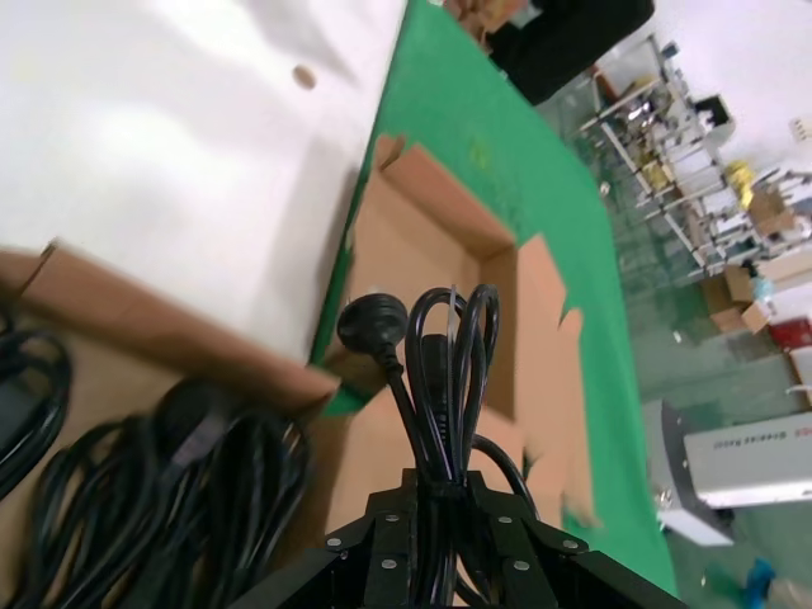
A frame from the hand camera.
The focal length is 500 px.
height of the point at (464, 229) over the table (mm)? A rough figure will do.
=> 23 mm
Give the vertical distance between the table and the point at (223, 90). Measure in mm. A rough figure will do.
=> 0 mm
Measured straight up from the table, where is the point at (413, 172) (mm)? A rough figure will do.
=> 37 mm
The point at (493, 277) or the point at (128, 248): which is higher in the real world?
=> The point at (493, 277)
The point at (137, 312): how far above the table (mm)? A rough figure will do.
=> 45 mm
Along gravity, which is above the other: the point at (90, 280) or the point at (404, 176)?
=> The point at (90, 280)
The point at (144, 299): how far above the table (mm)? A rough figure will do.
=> 56 mm
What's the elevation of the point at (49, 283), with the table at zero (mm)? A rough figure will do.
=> 41 mm
